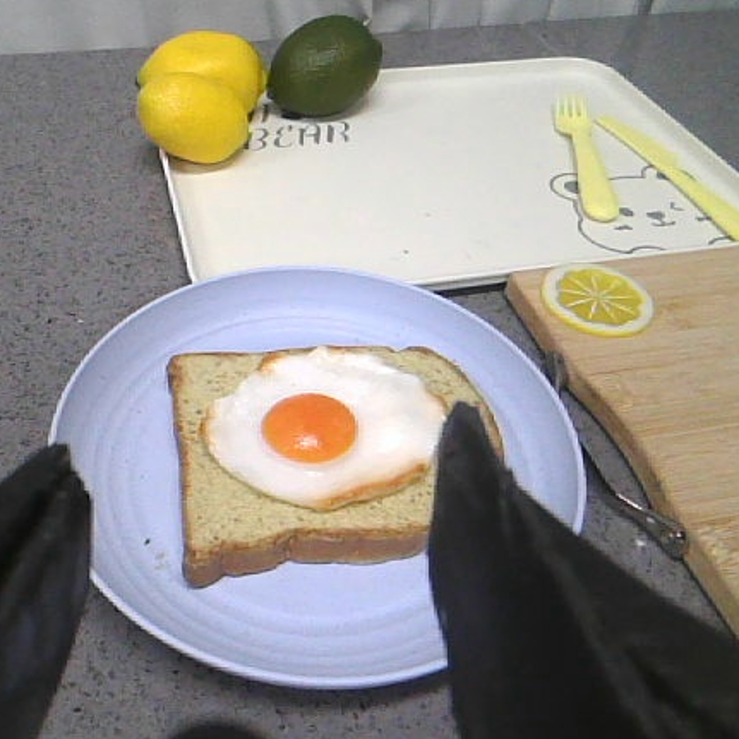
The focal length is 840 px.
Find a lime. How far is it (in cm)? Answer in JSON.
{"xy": [323, 67], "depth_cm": 59.0}
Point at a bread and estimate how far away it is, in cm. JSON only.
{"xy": [239, 530], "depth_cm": 32.9}
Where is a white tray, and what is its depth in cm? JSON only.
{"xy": [434, 187], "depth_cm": 56.2}
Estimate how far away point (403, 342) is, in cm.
43.0
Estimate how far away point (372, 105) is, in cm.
64.8
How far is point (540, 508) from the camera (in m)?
0.097
